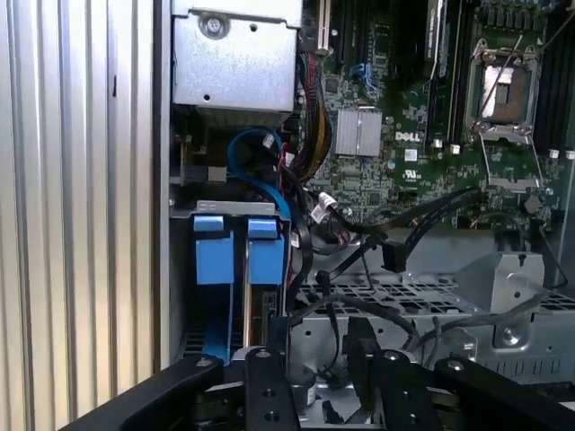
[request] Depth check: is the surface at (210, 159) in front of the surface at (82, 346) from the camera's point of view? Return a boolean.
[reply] True
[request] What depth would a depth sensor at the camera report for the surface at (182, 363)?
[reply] From the look of it, the surface at (182, 363) is 10.5 cm from the camera.
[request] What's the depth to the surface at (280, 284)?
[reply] From where the picture was taken, the surface at (280, 284) is about 21.6 cm away.
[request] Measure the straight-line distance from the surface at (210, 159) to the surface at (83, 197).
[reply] The Euclidean distance from the surface at (210, 159) to the surface at (83, 197) measures 15.9 cm.
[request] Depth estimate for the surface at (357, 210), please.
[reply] The depth of the surface at (357, 210) is 35.4 cm.
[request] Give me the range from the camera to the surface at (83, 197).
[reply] Measured from the camera, the surface at (83, 197) is 33.2 cm away.
